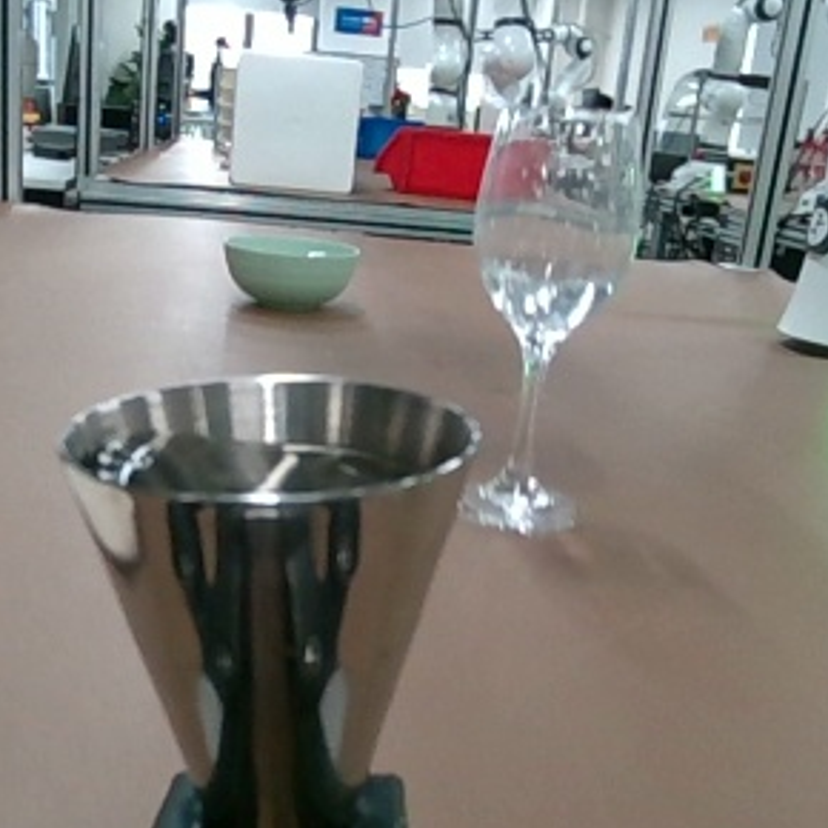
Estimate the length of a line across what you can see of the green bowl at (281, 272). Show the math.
Physical size ≈ 11.7 cm
Endpoints: (229, 272), (352, 272)
Size in the image = 352 − 229 = 123 px
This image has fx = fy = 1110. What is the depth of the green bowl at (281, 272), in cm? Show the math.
Distance = focal length × physical size / size in the image = 1110 × 11.7 / 123 = 105.6 cm
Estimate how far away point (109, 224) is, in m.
1.598
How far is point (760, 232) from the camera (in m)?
1.758
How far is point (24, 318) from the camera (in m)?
0.911
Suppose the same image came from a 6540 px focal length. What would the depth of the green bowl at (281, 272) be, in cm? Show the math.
Distance = focal length × physical size / size in the image = 6540 × 11.7 / 123 = 622.1 cm
